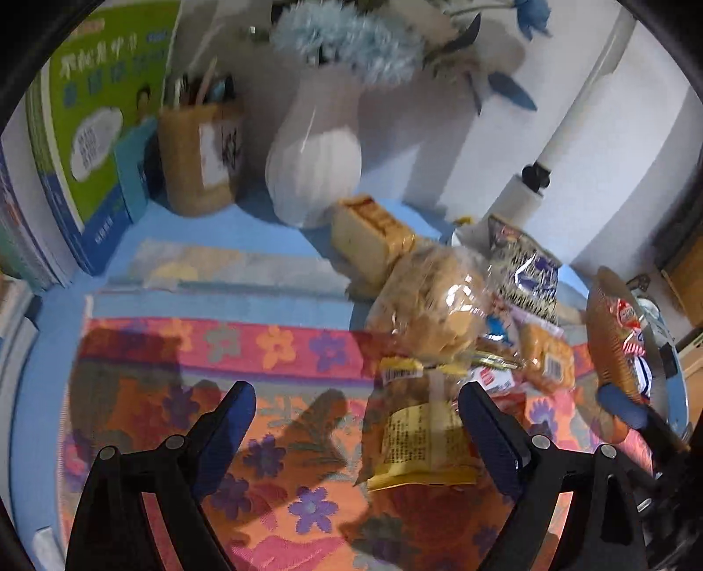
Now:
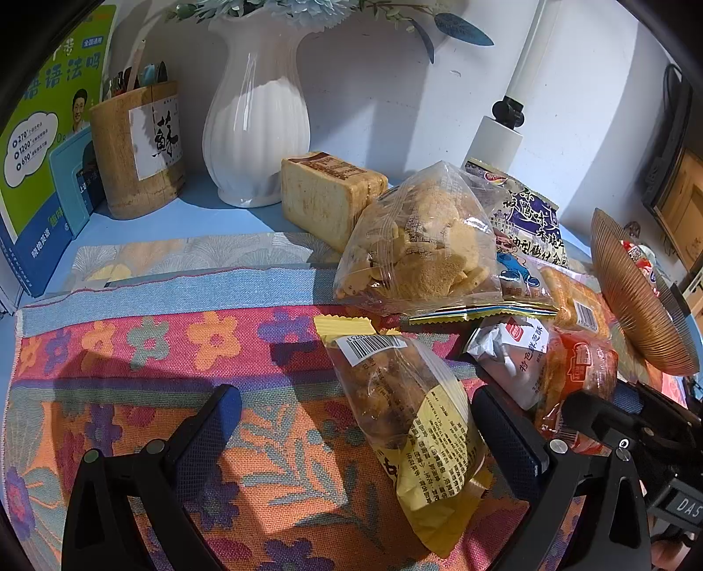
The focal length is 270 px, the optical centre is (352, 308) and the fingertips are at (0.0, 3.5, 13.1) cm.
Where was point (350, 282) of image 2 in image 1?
[378, 324]
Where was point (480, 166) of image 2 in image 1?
[500, 221]
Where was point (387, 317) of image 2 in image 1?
[399, 355]
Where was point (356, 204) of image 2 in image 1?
[392, 254]
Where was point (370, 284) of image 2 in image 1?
[391, 330]
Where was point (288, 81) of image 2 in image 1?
[348, 129]
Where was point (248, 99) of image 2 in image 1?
[313, 141]
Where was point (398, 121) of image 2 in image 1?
[439, 163]
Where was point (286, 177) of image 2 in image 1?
[337, 215]
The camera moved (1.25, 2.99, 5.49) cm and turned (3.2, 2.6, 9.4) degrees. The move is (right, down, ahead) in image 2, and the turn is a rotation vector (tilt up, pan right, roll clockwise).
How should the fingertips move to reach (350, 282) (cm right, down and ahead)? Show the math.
Same point in image 1: (378, 324)
Lens distortion: small
Corrected for the turn = (378, 324) rotated by (-3.2, -2.6, -9.4) degrees = (369, 336)
Shift in y = 336 - 282 = 54 px
Pixels from centre = 336 - 308 = 28 px
Depth = (focal length * move down - pixels from centre * move ahead) / shift = (270 * 2.99 - 28 * 5.49) / 54 = (807.3 - 153.72) / 54 = 653.58 / 54 = 12.1 cm
Right of the camera = (x - centre x) * depth / focal length = (350 - 352) * 12.1 / 270 = -0.1 cm
Down from the camera = (y - centre y) * depth / focal length = (282 - 308) * 12.1 / 270 = -1.2 cm
Offset = (right, down, depth) - fingertips = (-0.1, -1.2, 12.1) - (0.0, 3.5, 13.1) = (-0.1, -4.7, -1.0) cm
Between the fingers? no
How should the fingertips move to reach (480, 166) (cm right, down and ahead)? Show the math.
Same point in image 1: (500, 221)
Lens distortion: too large to triangulate
Depth: about 20.9 cm
Right of the camera: about 12.0 cm
Down from the camera: about -13.4 cm
Offset = (right, down, depth) - fingertips = (12.0, -13.4, 20.9) - (0.0, 3.5, 13.1) = (12.0, -16.9, 7.8) cm
Between the fingers? no
